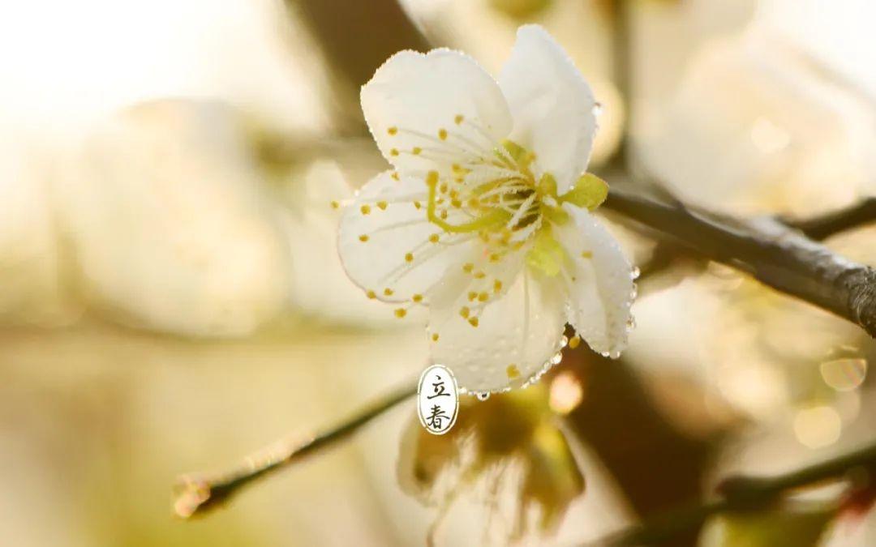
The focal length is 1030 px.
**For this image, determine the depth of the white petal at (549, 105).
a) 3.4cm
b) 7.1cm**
b)

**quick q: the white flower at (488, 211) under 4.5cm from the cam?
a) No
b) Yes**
a)

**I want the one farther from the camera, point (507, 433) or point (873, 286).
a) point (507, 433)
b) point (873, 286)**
a)

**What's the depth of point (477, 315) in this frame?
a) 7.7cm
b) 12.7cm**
a)

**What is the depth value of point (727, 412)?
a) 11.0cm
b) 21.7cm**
a)

